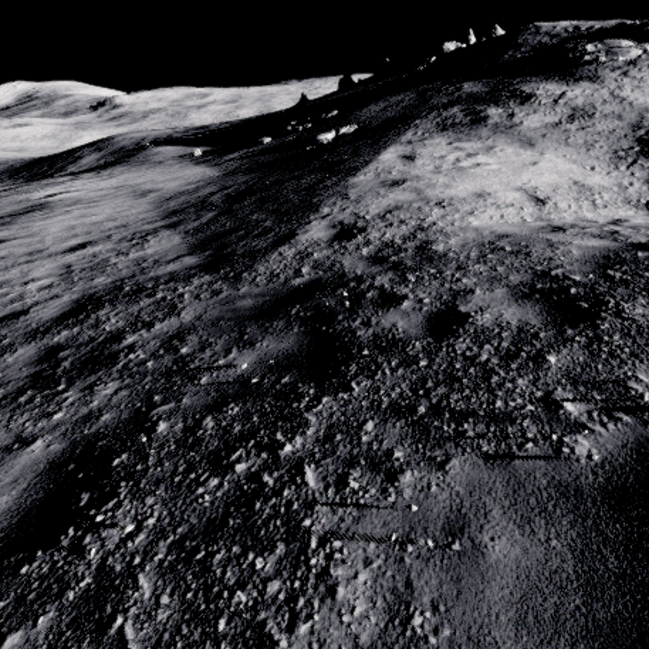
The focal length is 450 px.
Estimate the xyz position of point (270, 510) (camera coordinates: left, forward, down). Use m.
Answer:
(0.28, 2.33, 0.98)

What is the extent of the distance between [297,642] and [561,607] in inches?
39.6

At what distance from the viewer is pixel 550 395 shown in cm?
289

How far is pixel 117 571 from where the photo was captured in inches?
83.6

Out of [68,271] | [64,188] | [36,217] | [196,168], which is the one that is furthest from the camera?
[196,168]

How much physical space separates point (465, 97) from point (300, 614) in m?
24.2

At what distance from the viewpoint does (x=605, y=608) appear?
1.64m

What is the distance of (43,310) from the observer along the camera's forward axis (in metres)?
6.31

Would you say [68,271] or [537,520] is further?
[68,271]

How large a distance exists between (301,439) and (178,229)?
28.3 ft

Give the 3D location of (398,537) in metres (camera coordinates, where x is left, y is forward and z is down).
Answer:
(-0.34, 2.06, 0.99)

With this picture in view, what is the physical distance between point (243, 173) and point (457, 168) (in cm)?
879

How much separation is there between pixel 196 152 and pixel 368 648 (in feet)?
102

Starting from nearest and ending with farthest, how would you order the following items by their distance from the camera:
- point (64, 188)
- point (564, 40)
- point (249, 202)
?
1. point (249, 202)
2. point (64, 188)
3. point (564, 40)

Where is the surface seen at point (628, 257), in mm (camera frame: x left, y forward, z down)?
(-3234, 4944, -701)

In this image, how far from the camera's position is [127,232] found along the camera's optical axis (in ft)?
34.8

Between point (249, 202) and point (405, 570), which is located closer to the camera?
point (405, 570)

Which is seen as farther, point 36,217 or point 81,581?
point 36,217

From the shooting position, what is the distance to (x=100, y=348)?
4.79m

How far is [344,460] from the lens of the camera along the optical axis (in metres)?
2.60

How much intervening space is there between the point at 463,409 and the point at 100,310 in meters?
5.00

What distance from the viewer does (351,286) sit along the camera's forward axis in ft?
17.8

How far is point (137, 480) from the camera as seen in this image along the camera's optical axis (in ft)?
8.94
